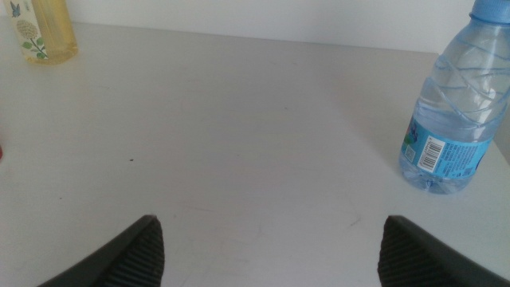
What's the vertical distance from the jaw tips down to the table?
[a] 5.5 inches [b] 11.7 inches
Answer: [a] 5.5 inches
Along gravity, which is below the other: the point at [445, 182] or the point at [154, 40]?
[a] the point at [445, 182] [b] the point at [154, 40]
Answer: [b] the point at [154, 40]
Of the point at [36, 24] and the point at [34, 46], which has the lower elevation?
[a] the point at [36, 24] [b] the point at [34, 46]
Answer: [b] the point at [34, 46]
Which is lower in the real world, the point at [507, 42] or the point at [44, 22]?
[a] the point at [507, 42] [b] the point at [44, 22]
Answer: [b] the point at [44, 22]
